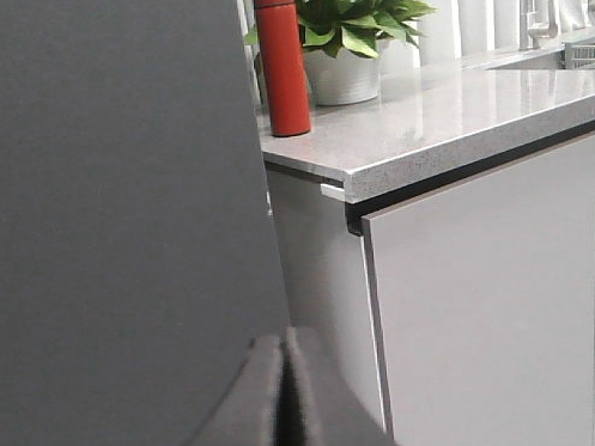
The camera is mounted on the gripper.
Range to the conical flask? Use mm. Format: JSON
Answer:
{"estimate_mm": null}
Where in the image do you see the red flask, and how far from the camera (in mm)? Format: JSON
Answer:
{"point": [281, 60], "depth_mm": 953}
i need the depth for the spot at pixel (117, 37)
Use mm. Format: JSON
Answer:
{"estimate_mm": 478}
